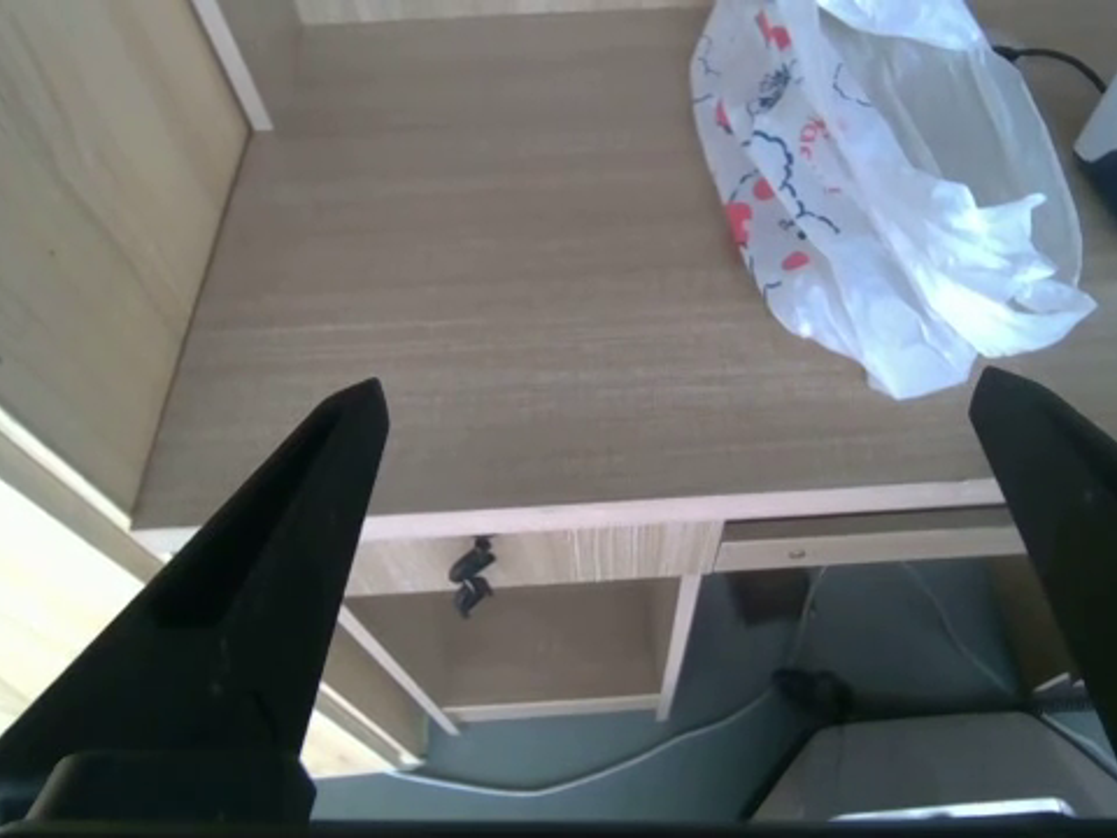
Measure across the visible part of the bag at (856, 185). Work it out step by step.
Real span: about 21.6 cm
Endpoints: (730, 231), (1041, 120)
Span in pixels = sqrt((1041 - 730)^2 + (231 - 120)^2) = 330 px
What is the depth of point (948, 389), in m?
0.433
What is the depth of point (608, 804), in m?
0.949
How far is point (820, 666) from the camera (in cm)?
103.3
